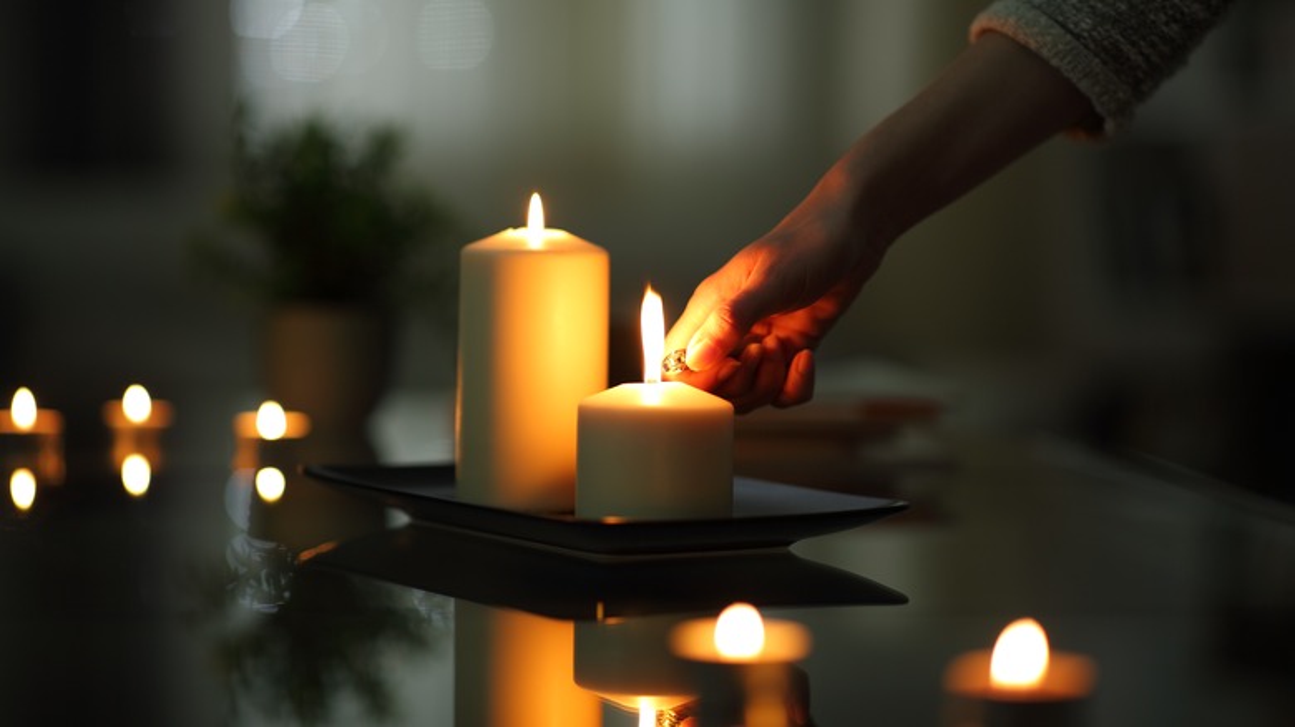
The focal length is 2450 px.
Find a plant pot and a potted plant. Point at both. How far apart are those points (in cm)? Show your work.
Plant pot: at (329, 364), depth ≈ 165.9 cm
Potted plant: at (329, 259), depth ≈ 170.5 cm
Difference in the image plane ≈ 7.3 cm
Depth difference = 170.5 - 165.9 = 4.6 cm
Total distance = √(difference in the image plane² + depth difference²) = √(7.3² + 4.6²) = 8.6 cm
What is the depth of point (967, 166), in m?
1.318
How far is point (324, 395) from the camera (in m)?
1.662
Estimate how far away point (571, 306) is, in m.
1.095
